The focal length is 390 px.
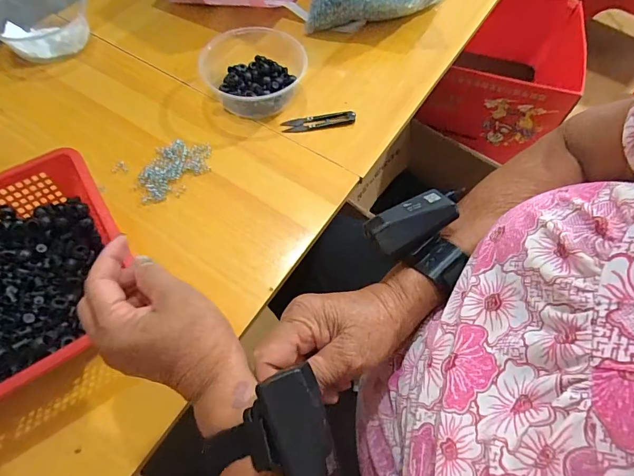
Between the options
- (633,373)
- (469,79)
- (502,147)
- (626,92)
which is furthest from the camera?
(626,92)

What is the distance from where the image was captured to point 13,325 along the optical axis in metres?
0.362

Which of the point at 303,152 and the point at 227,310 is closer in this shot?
the point at 227,310

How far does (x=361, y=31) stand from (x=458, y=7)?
0.658 feet

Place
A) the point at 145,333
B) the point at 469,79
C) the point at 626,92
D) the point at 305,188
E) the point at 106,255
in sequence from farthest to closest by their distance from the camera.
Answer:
the point at 626,92, the point at 469,79, the point at 305,188, the point at 106,255, the point at 145,333

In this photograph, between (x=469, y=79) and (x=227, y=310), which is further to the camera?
(x=469, y=79)

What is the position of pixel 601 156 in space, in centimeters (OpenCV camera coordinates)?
(20.7, -5.9, 28.6)

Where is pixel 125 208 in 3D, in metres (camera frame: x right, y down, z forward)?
(-0.233, -0.036, 0.478)

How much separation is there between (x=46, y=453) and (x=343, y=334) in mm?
301

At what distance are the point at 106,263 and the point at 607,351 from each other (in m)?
0.305

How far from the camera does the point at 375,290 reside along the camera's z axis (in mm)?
302

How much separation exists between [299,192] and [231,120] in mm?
152

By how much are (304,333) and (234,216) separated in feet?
0.808

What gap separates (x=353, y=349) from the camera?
0.269 meters

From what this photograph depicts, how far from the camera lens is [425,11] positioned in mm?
677

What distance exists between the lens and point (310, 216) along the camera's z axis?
0.479 meters

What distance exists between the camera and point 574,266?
0.677 feet

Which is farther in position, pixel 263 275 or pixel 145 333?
pixel 263 275

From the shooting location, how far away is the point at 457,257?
0.301 meters

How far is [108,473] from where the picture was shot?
1.134 feet

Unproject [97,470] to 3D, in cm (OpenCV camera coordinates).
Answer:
(-19.4, 20.6, 34.7)

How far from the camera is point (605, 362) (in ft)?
0.560

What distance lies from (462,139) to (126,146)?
2.574 ft
